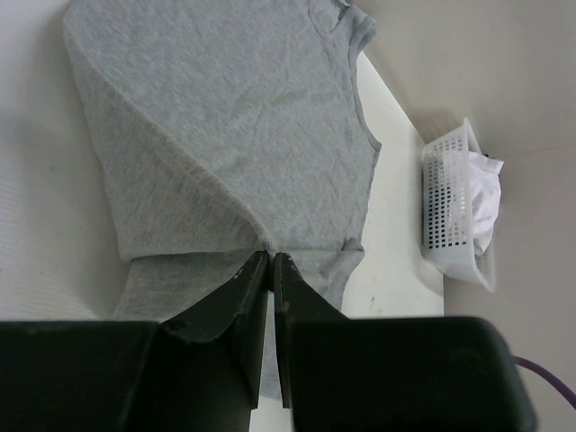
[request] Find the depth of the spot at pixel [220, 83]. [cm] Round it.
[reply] about 34cm
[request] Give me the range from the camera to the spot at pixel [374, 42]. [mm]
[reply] about 648mm
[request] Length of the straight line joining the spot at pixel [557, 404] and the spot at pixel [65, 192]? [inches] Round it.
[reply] about 36in
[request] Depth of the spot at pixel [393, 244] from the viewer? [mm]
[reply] about 628mm
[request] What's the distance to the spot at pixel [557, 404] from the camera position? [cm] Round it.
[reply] about 68cm
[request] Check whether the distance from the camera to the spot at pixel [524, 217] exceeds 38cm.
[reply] yes
